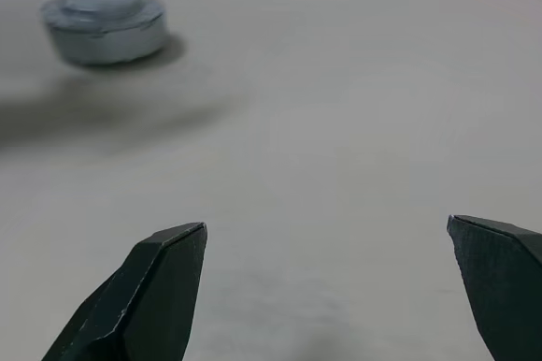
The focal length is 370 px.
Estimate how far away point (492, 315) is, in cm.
8.1
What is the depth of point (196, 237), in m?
0.10
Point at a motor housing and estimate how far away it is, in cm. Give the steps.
Pixel: (104, 25)
Edges: (45, 29), (166, 23)
Size in the image = √((166 - 45)² + (29 - 23)²) = 121 px
Physical size ≈ 8.8 cm
Distance from the camera = focal length × physical size / size in the image = 370 × 8.8 / 121 = 26.9 cm
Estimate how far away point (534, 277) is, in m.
0.07
